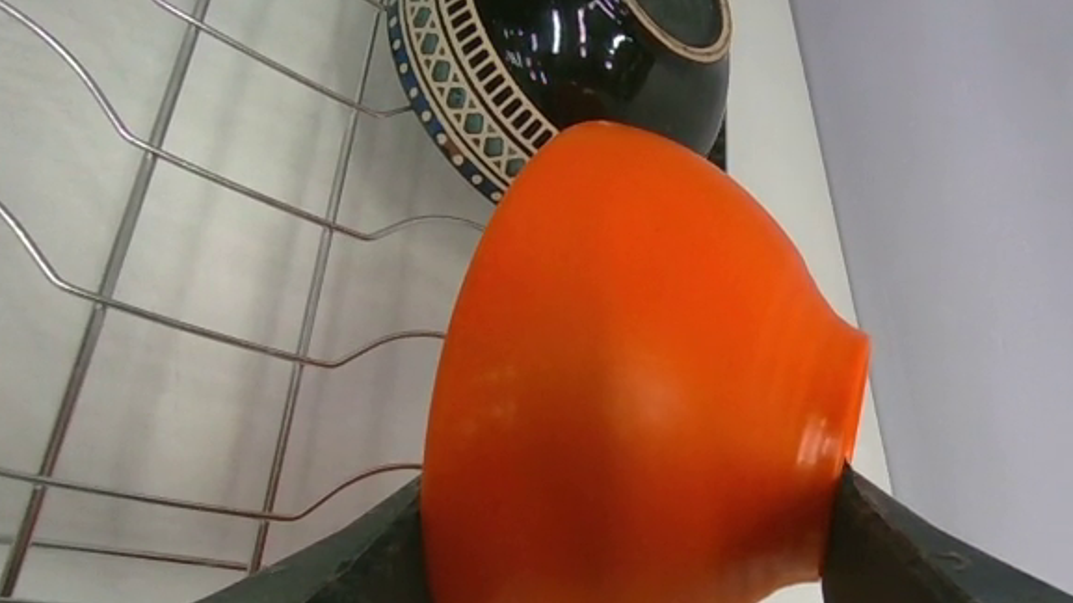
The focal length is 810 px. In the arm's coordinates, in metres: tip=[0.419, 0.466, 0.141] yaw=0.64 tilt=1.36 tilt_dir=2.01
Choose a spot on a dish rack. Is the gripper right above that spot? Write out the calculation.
Dish rack: at (172, 220)
Where the gripper would land: (640, 486)
Gap right in the picture ≈ -0.067 m
Gap up in the picture ≈ 0.088 m
Picture right, in the arm's axes = (cos(yaw), sin(yaw)) = (cos(0.64), sin(0.64)) = (0.802, 0.597)
Picture up, in the arm's axes = (-sin(yaw), cos(yaw)) = (-0.597, 0.802)
Move = gap right * picture right + gap up * picture up = -0.067 * (0.802, 0.597) + 0.088 * (-0.597, 0.802) = (-0.106, 0.031) m
New position = tip + move = (0.419, 0.466) + (-0.106, 0.031) = (0.313, 0.497) m
Length of the move = sqrt((-0.106)^2 + 0.031^2) = 0.110 m
Lined up (within 0.02 m)? 0.110 >= 0.02, so no
